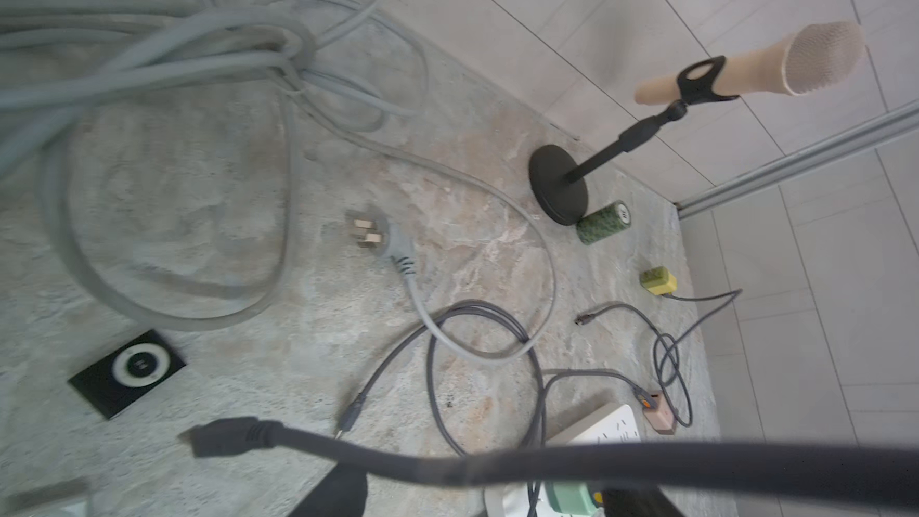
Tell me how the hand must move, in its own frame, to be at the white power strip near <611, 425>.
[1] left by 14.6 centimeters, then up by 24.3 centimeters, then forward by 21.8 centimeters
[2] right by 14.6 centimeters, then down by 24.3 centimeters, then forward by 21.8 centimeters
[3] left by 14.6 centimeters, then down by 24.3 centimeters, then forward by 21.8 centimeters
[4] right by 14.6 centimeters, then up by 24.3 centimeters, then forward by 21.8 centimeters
[2]

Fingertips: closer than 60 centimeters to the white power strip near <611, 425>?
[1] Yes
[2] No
[1]

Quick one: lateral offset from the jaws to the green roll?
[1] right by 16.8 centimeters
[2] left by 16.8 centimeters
[1]

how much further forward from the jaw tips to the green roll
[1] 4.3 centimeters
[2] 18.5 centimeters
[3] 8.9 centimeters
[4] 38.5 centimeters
[4]

